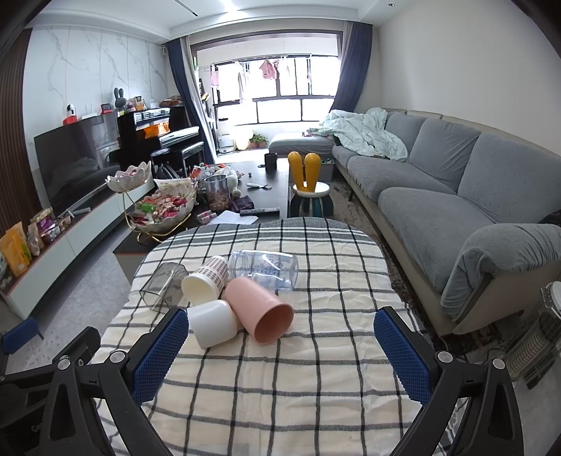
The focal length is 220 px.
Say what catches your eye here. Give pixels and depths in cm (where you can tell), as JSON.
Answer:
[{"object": "white cup", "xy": [214, 322], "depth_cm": 28.8}, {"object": "grey sofa", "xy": [460, 198], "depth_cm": 98.3}, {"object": "checked tablecloth", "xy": [278, 395], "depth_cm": 23.3}, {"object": "heater", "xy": [544, 333]}, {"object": "plaid paper cup", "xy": [207, 280], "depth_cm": 34.8}, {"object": "pink cup", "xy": [261, 310], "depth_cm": 28.5}]

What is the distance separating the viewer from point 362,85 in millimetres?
2635

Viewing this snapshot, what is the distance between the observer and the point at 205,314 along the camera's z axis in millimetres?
292

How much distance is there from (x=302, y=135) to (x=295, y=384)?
276.6 cm

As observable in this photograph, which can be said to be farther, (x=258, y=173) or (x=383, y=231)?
(x=258, y=173)

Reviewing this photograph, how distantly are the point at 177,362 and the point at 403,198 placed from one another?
3.457 ft

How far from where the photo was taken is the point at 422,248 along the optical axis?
69.6 cm

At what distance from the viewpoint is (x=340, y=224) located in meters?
0.600

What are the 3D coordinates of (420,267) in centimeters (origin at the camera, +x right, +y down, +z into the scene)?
(51.6, 13.7, 70.3)

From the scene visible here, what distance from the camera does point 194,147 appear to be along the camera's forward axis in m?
2.741

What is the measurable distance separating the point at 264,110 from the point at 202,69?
157.4 centimetres

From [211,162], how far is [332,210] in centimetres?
231.6

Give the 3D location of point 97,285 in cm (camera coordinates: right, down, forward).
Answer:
(-123.8, 35.8, 110.3)

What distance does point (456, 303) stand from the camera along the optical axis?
18.66 inches

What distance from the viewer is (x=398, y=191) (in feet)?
3.357

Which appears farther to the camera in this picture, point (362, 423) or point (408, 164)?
point (408, 164)

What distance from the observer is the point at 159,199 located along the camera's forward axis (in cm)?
84.4
